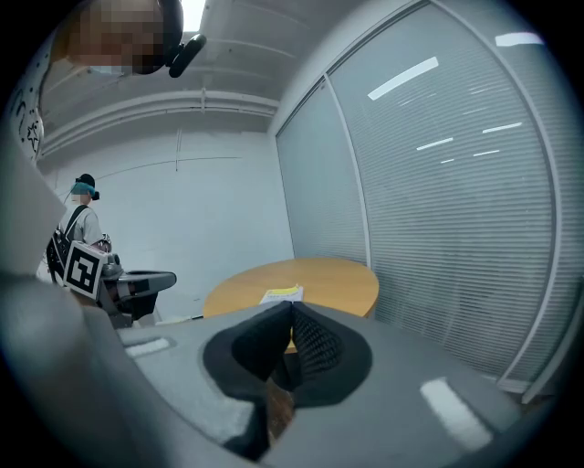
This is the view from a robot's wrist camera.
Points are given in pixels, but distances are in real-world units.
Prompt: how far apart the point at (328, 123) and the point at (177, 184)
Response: 75 inches

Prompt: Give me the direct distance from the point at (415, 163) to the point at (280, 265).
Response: 47 inches

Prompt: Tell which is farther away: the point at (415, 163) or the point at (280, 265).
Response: the point at (280, 265)

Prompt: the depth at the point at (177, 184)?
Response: 56 inches

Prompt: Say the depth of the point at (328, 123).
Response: 40 inches

